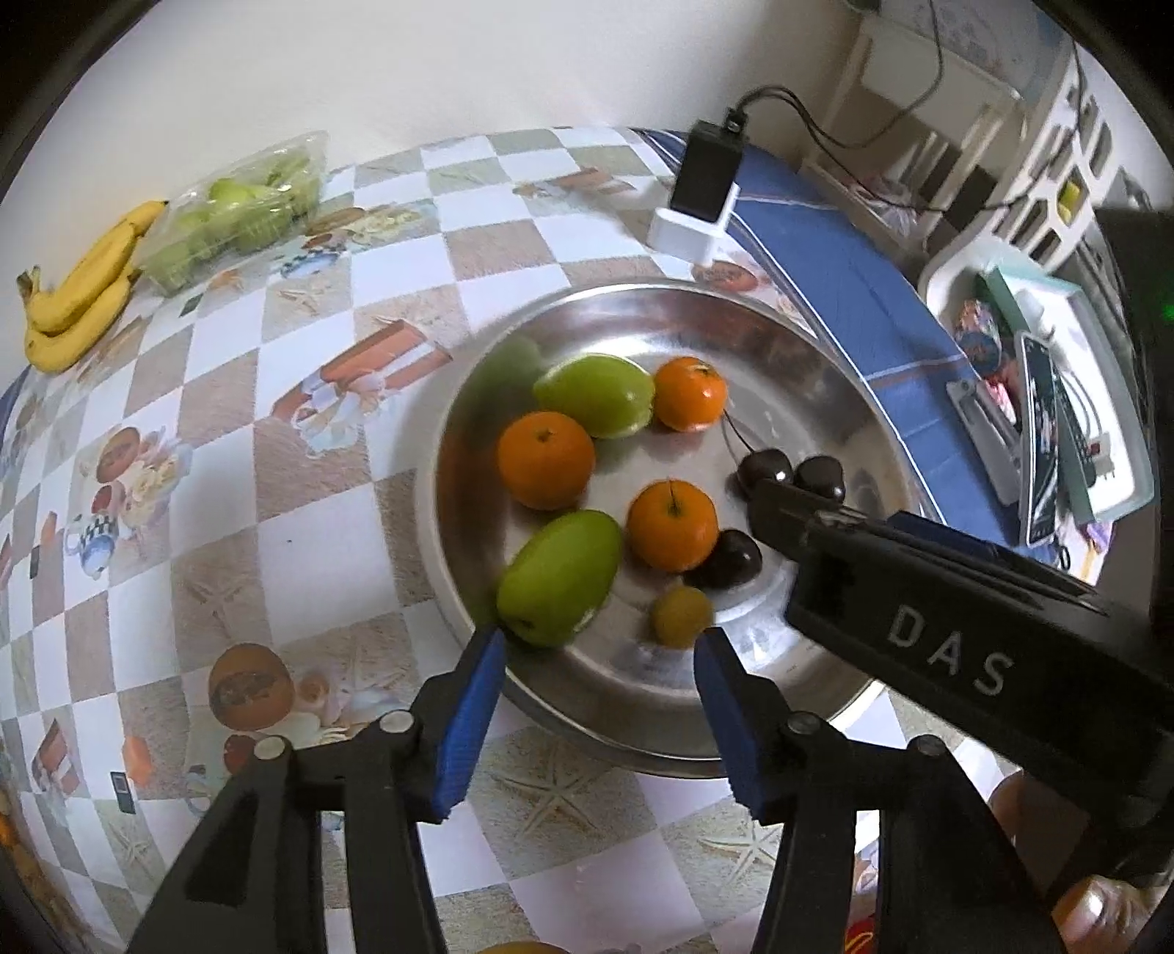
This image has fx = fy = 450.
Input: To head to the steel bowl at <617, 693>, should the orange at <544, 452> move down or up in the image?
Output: down
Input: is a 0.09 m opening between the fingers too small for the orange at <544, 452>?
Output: no
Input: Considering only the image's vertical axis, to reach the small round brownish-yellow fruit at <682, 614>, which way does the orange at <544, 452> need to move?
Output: down
